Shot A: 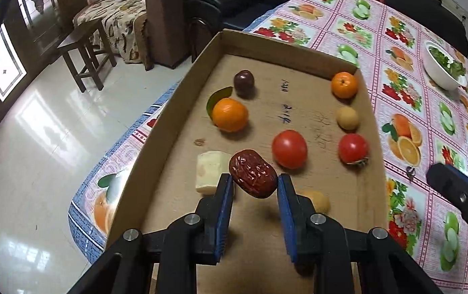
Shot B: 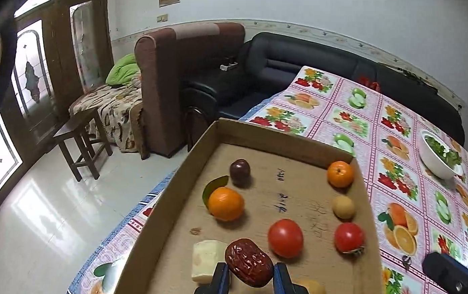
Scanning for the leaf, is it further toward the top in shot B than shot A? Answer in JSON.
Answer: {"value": "no"}
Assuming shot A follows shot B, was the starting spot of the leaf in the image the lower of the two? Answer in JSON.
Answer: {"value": "yes"}
